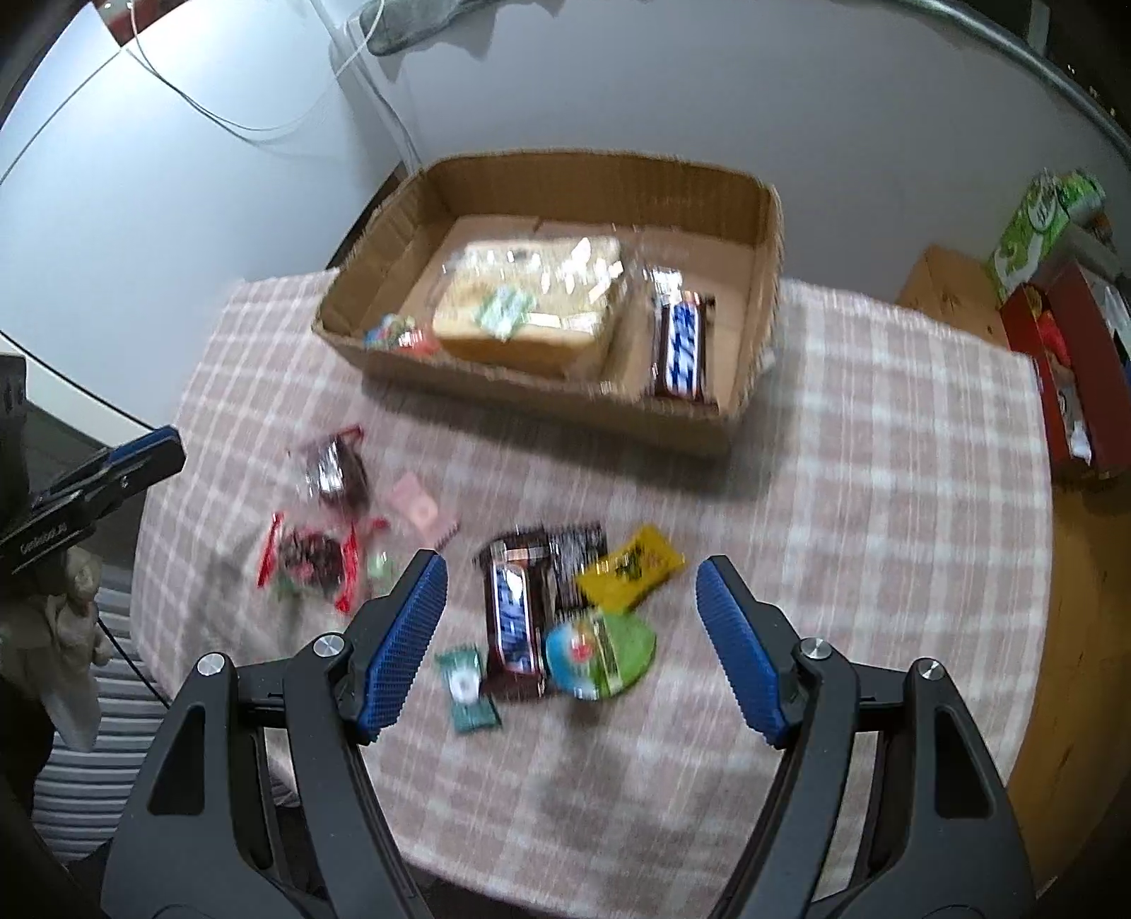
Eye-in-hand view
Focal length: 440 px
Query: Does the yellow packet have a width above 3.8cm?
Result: nope
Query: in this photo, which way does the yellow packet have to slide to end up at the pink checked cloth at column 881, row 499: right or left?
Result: right
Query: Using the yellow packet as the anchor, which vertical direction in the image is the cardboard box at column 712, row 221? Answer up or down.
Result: up
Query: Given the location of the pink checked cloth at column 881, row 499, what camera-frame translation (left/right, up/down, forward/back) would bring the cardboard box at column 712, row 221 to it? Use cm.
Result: right by 7.4cm, then down by 17.8cm, then back by 6.0cm
